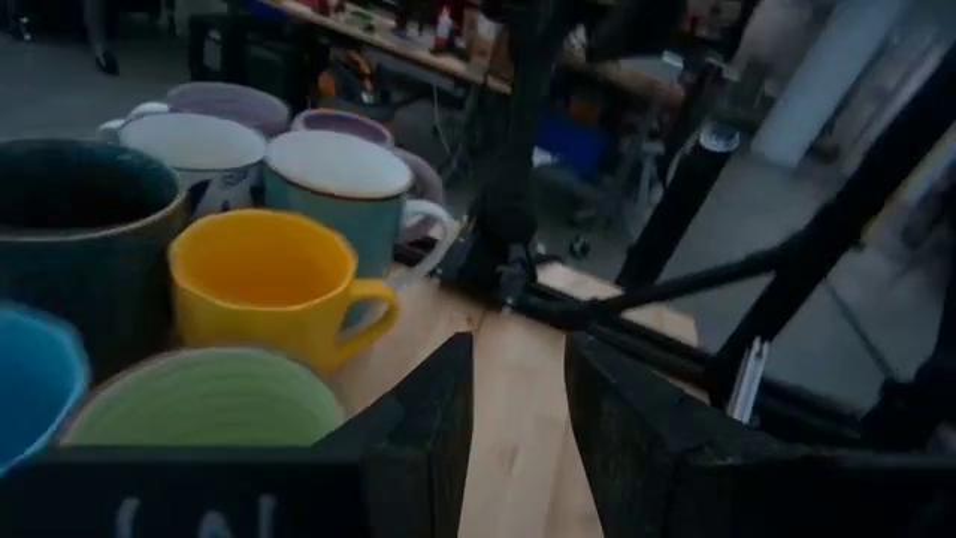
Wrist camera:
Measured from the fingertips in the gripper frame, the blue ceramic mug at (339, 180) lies 3.9 inches left, 0.3 inches up and 8.1 inches forward.
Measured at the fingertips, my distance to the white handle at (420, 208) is 9.5 inches.
